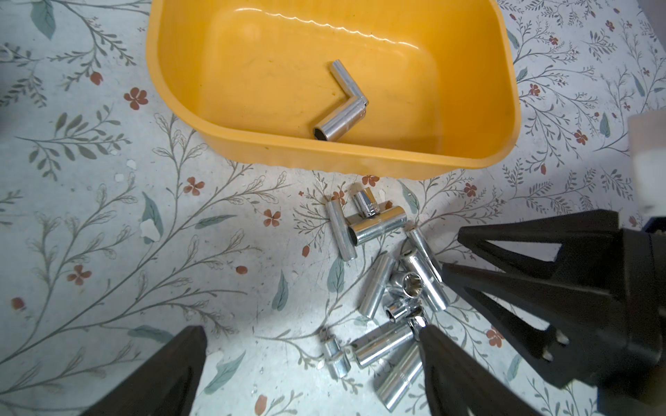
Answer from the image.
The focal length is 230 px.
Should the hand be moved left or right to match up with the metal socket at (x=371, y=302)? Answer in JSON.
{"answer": "right"}
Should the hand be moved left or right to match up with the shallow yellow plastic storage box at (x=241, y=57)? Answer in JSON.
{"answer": "left"}
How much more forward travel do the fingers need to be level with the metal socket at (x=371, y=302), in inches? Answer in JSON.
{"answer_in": 3}
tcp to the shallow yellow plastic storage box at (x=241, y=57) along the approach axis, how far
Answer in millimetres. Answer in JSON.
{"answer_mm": 169}
